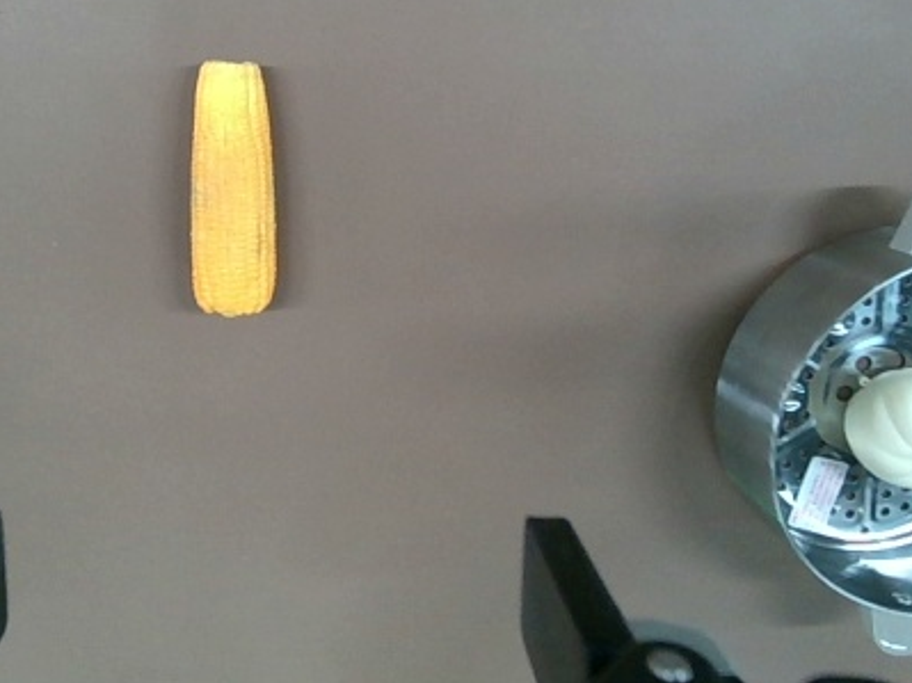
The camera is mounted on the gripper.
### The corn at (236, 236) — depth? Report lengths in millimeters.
About 523mm.

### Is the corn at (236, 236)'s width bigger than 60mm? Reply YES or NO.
NO.

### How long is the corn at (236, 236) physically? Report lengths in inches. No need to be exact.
About 6in.

